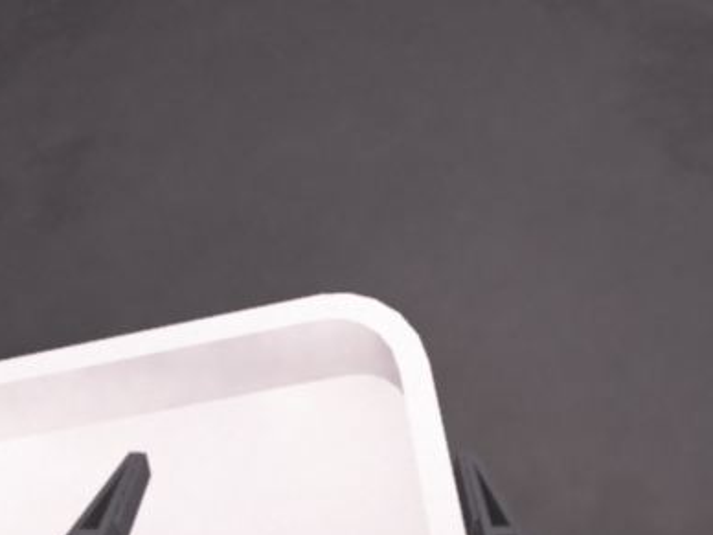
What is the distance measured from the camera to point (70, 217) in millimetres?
266

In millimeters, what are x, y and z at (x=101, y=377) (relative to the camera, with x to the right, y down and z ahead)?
(-79, 34, 173)

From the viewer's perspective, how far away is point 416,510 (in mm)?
171

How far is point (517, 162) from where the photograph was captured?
0.236 m

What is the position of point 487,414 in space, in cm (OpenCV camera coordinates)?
(4.3, 4.9, 18.5)

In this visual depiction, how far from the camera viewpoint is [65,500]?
19.2 centimetres

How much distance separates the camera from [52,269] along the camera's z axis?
251 mm

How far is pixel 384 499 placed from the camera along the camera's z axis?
0.174 meters

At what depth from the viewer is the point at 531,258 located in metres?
0.212

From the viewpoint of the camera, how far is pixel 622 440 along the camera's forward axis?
0.571ft

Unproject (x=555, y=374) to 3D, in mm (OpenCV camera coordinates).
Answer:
(66, 36, 188)

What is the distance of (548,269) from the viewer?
0.685 feet
